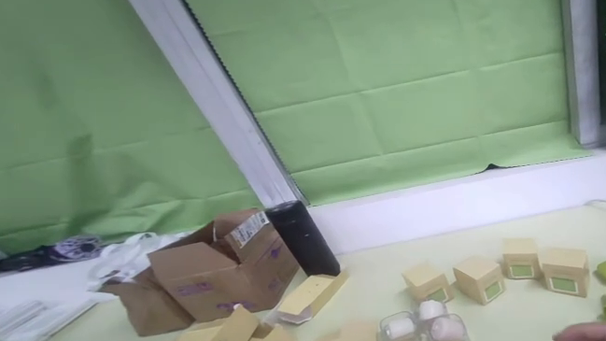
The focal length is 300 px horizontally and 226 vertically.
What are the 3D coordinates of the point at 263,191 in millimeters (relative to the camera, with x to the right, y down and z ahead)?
(-80, 65, 762)

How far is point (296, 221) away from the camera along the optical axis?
559 millimetres

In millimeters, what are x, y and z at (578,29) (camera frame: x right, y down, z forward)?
(518, -377, 463)

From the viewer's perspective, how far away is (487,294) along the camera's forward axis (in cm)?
36.0

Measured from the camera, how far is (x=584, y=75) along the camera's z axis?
481 millimetres

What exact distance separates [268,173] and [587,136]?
0.73 m

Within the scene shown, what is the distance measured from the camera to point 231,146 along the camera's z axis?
735mm

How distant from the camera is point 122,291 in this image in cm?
64.6

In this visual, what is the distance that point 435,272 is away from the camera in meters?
0.41

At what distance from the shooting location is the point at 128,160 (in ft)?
2.90

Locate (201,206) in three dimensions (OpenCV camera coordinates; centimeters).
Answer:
(-24.0, 12.9, 91.9)

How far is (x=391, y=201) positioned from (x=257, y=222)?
0.893ft

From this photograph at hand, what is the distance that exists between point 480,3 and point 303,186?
0.66 m

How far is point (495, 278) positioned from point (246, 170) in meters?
0.58

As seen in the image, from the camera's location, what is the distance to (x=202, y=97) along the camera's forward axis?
0.72 metres

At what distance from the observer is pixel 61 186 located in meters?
1.01

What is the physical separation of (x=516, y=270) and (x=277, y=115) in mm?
616

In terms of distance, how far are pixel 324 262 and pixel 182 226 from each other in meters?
0.53
